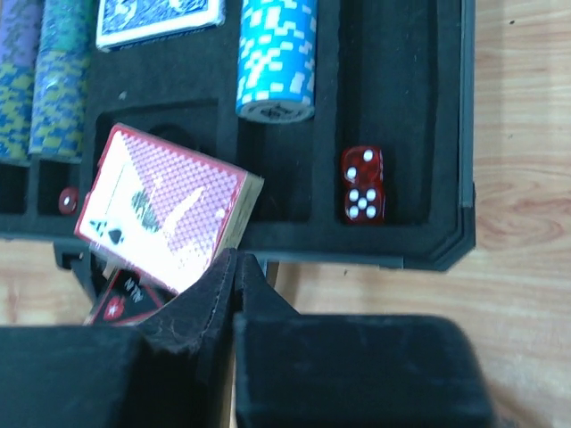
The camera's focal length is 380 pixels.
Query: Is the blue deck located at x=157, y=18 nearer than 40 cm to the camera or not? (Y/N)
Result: Y
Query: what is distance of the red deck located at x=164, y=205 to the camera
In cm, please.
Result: 18.5 cm
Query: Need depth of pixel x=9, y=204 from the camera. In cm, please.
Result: 27.9 cm
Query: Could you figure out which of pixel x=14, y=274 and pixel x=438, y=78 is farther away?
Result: Pixel x=14, y=274
